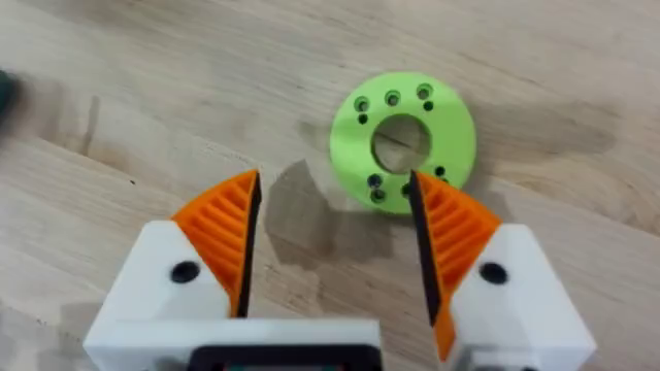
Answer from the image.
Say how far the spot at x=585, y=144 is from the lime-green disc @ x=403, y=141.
~11.3cm
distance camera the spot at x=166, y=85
About 28.1cm from the camera.
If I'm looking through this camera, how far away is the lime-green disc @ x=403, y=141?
That's 25.3cm.
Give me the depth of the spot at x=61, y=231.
Somewhere near 29.3cm.
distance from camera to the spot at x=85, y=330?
The camera is 28.9cm from the spot at x=85, y=330.
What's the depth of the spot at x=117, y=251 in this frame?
About 28.6cm from the camera.
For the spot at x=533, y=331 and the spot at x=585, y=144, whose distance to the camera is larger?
The spot at x=585, y=144 lies farther out.
